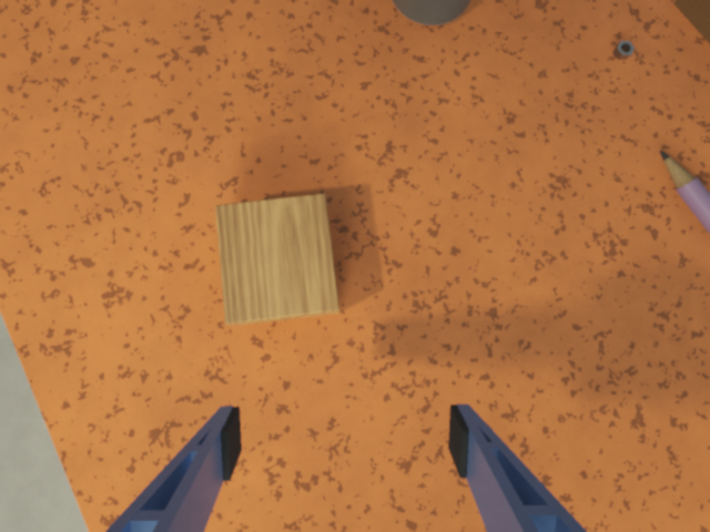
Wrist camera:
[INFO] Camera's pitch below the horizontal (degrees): 82
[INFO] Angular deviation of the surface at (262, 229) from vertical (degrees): 90
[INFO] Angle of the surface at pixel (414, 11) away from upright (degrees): 0
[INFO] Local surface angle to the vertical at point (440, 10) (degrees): 0
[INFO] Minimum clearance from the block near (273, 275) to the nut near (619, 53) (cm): 20.7
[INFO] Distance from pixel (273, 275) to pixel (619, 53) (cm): 25.3
